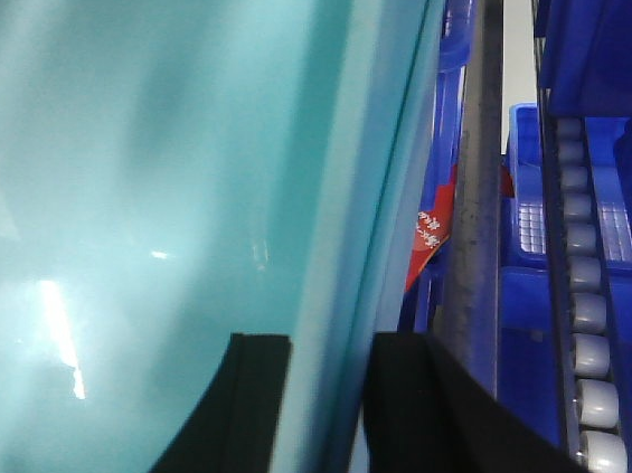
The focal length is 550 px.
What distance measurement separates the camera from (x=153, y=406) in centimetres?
20.4

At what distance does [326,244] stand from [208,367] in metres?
0.107

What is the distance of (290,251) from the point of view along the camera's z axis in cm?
21.0

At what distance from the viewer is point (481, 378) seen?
0.329 meters

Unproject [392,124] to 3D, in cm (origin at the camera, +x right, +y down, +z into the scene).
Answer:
(1.9, -2.8, 13.5)

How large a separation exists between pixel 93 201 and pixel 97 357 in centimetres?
5.9

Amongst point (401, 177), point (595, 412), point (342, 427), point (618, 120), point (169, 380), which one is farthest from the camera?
point (618, 120)

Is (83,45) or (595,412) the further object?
(595,412)

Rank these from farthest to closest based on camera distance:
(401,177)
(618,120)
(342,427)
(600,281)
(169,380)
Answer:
(618,120) → (600,281) → (169,380) → (401,177) → (342,427)

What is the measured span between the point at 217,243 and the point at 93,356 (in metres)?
0.063

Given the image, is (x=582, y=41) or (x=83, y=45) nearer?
(x=83, y=45)

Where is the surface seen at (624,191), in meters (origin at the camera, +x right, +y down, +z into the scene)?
(0.255, -0.037, 0.454)

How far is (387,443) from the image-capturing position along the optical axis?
85 mm

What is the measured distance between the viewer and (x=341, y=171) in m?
0.119

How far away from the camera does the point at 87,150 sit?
0.218m

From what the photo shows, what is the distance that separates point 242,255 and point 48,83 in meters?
0.108

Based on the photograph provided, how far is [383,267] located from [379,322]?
0.014m

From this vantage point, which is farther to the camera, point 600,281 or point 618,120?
point 618,120

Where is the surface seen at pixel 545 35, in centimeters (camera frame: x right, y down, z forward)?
(21.6, -19.0, 51.5)

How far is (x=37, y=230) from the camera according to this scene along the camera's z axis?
22.1cm

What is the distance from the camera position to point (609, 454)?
1.138 ft

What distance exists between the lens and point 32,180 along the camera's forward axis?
22.3 cm

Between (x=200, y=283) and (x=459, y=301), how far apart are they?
0.700 ft
